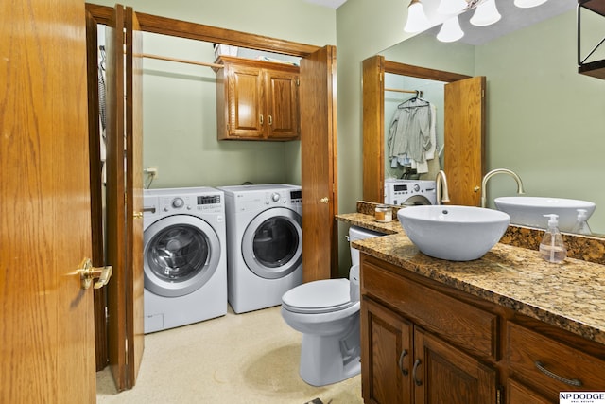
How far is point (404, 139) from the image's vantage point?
82.4 inches

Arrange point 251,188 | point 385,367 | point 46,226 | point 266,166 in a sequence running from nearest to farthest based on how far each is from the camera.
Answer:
point 46,226 → point 385,367 → point 251,188 → point 266,166

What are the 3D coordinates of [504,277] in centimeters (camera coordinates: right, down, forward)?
(62, 23, 102)

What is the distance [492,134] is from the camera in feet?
4.95

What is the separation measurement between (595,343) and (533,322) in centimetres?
12

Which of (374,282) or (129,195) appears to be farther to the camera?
(129,195)

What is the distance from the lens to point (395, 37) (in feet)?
6.72

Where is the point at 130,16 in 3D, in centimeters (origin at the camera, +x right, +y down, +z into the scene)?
(-87, -94, 167)

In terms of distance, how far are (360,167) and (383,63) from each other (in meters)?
0.72

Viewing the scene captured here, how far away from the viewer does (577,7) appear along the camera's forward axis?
1208mm

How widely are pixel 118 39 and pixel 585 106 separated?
6.66 feet

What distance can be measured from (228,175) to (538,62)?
2.76m

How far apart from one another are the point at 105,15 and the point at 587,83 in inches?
91.4

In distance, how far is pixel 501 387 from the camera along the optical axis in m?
0.91

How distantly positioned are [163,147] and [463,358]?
2964 millimetres

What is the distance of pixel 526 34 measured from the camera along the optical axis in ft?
4.51

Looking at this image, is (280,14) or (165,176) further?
(165,176)

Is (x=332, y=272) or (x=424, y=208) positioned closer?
(x=424, y=208)

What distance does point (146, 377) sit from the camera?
190 centimetres

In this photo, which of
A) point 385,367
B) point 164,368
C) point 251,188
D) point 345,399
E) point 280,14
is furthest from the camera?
point 251,188

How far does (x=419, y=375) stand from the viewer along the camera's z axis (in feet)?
3.87

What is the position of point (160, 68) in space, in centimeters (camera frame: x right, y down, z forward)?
(-133, -124, 307)

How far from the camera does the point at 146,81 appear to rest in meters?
3.02
